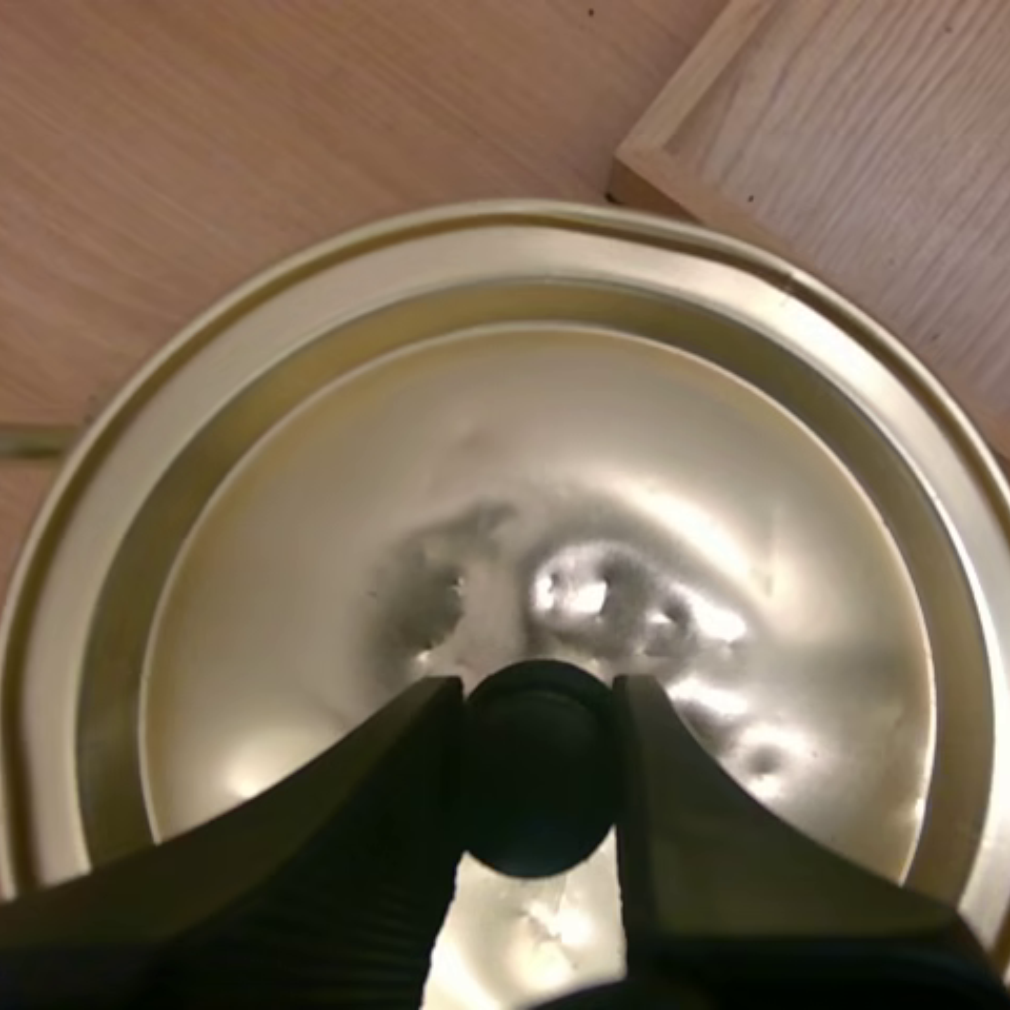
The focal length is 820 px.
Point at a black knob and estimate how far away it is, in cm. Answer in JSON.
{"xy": [539, 769], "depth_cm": 11.2}
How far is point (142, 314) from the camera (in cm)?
19.9
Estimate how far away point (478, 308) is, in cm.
13.3
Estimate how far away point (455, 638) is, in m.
0.140
